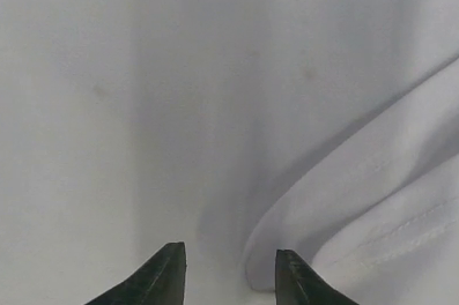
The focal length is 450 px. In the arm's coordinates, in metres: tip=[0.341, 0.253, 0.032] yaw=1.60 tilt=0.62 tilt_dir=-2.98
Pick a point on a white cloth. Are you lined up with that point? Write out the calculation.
White cloth: at (91, 96)
Going straight down, the gripper lands at: (232, 245)
Offset right in the image ≈ -0.047 m
Offset up in the image ≈ 0.051 m
Image right, in the arm's axes = (cos(yaw), sin(yaw)) = (cos(1.60), sin(1.60)) = (-0.029, 1.000)
Image up, in the arm's axes = (-sin(yaw), cos(yaw)) = (-1.000, -0.029)
Move = offset right × image right + offset up × image up = -0.047 × (-0.029, 1.000) + 0.051 × (-1.000, -0.029) = (-0.050, -0.048) m
Goal = tip + move = (0.341, 0.253) + (-0.050, -0.048) = (0.291, 0.205) m
Distance to move = √((-0.050)² + (-0.048)²) = 0.069 m
Lined up (within 0.02 m)? 0.069 ≥ 0.02, so no
